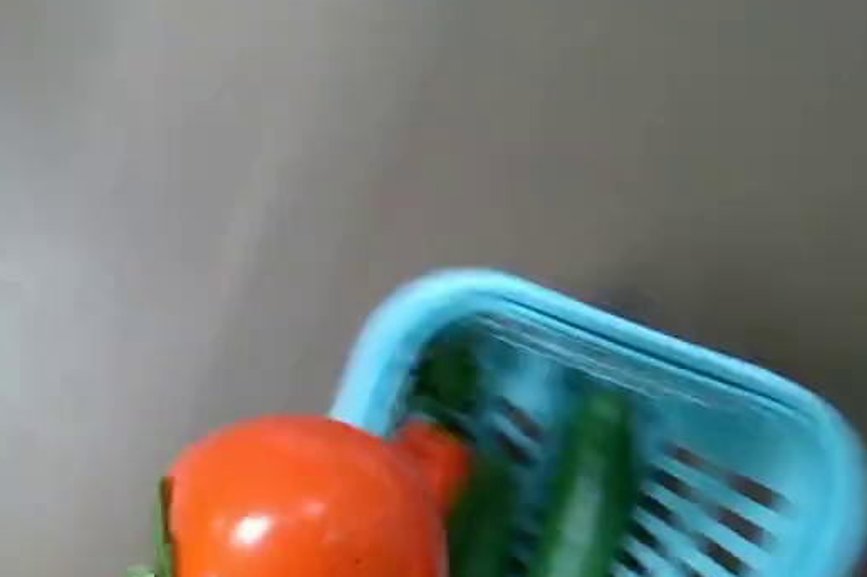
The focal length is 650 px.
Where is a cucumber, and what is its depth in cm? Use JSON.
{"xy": [594, 490], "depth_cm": 36.4}
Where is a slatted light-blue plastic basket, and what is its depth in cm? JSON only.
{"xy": [747, 544], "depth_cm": 28.4}
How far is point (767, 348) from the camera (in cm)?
38.5
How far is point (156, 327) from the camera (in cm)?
41.9
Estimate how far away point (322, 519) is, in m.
0.122
